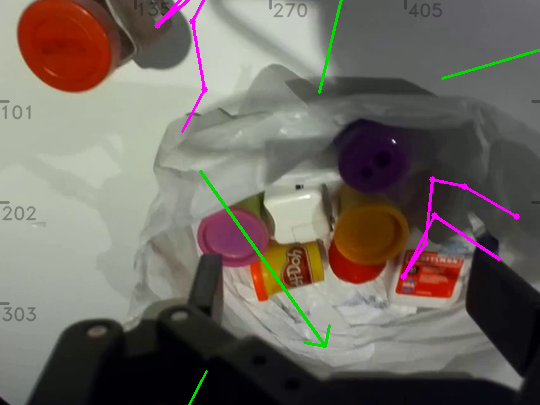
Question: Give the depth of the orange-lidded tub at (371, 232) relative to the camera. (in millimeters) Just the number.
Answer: 324

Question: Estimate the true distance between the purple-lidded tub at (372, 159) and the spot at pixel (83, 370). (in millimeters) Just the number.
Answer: 226

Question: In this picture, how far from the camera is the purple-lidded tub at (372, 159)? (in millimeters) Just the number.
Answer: 286

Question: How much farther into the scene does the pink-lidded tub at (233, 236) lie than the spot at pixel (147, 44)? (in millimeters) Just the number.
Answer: 74

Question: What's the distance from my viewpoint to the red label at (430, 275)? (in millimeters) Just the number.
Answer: 361

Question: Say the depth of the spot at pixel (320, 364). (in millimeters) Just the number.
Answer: 427

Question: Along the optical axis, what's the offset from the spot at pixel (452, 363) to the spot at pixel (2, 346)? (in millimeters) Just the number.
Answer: 123

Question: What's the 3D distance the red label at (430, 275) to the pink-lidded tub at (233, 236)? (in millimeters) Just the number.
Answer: 157

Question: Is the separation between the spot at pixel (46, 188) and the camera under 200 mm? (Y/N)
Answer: N

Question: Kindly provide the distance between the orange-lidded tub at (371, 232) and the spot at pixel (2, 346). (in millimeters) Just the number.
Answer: 421

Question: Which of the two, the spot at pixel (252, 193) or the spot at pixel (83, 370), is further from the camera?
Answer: spot at pixel (252, 193)

